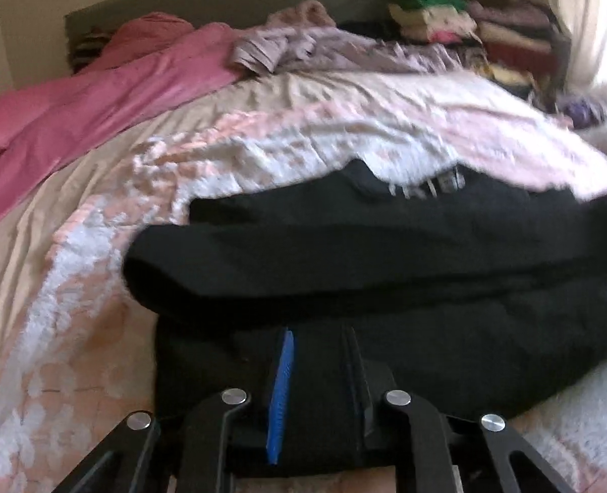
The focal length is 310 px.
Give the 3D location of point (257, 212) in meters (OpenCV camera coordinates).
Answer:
(-0.035, -0.026, 0.232)

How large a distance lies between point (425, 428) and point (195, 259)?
13.2 centimetres

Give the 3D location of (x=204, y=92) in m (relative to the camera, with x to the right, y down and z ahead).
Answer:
(-0.254, -0.395, 0.696)

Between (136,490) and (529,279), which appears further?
(529,279)

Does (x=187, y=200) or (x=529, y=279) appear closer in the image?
(x=529, y=279)

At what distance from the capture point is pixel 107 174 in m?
0.410

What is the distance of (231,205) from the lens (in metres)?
0.228

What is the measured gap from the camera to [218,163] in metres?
0.363

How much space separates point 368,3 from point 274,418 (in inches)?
81.32

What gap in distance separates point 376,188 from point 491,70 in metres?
1.528

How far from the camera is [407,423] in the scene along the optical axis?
6.2 cm

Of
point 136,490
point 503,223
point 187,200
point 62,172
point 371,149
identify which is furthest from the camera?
point 62,172

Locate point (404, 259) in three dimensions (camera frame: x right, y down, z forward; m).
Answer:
(0.062, 0.007, 0.185)

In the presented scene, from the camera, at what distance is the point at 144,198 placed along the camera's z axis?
0.329 metres

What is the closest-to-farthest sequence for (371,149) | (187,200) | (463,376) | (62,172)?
1. (463,376)
2. (187,200)
3. (371,149)
4. (62,172)

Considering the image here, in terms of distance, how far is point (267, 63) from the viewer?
2.502ft

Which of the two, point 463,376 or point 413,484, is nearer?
point 413,484

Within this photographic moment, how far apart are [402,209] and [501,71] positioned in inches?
63.35

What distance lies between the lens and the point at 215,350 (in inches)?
5.74

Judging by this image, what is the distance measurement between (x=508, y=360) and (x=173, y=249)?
190mm

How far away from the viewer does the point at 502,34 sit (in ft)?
3.611

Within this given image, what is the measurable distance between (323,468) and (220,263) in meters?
0.113

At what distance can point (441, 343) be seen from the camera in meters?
0.147
